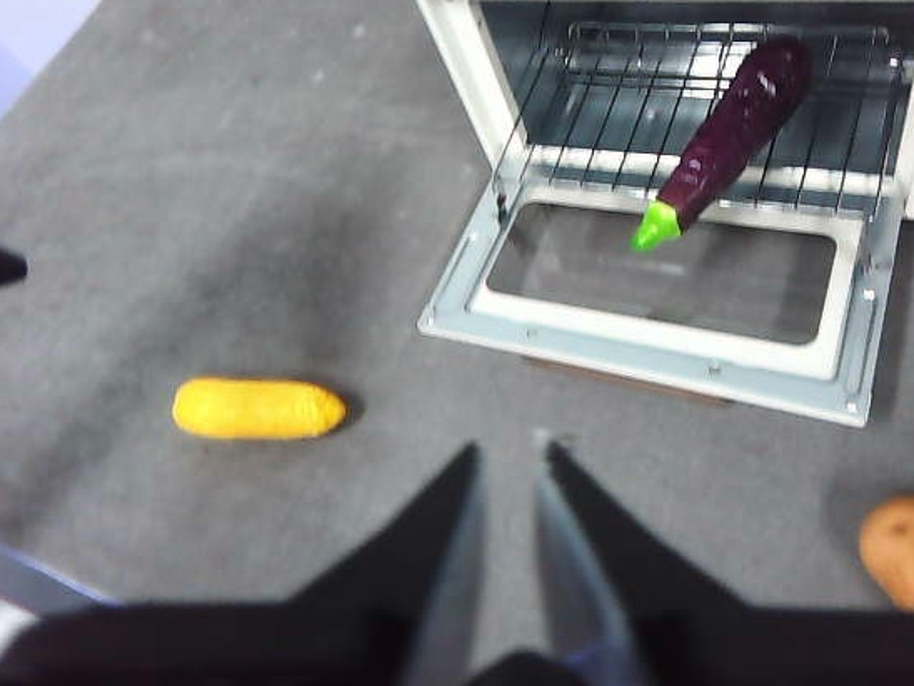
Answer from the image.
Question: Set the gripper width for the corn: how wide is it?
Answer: It measures about 4.1 centimetres.

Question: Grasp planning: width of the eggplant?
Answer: Maybe 3.6 centimetres.

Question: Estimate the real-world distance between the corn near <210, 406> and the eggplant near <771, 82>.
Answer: 42.8 centimetres or so.

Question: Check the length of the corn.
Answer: Looks like 13.0 centimetres.

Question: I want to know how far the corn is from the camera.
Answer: Depth: 53.4 centimetres.

